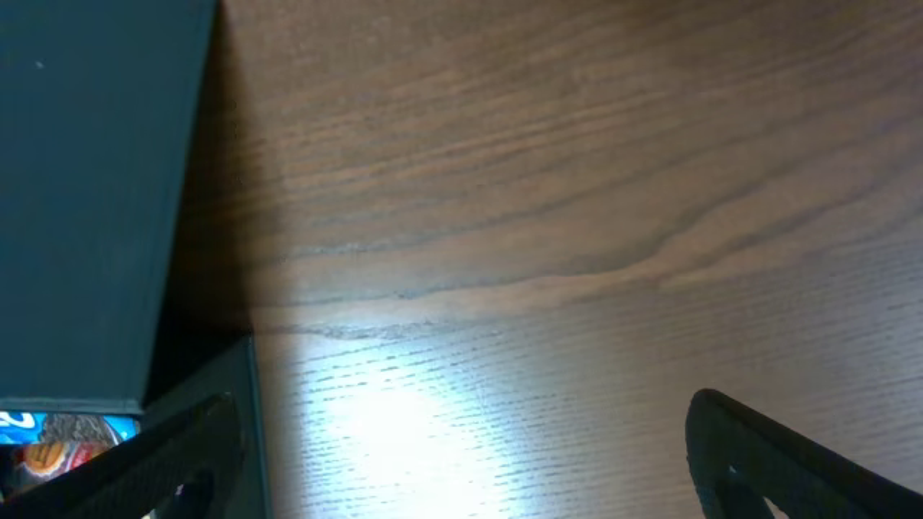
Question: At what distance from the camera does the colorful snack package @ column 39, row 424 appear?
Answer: Depth: 21.0 cm.

